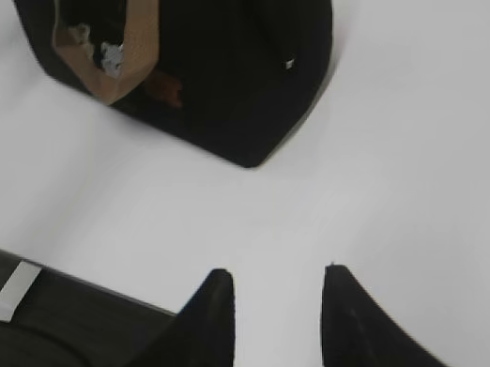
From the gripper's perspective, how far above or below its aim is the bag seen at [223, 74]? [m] 0.023 meters up
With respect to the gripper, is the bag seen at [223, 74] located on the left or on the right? Left
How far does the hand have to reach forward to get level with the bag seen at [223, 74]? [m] 0.247 meters
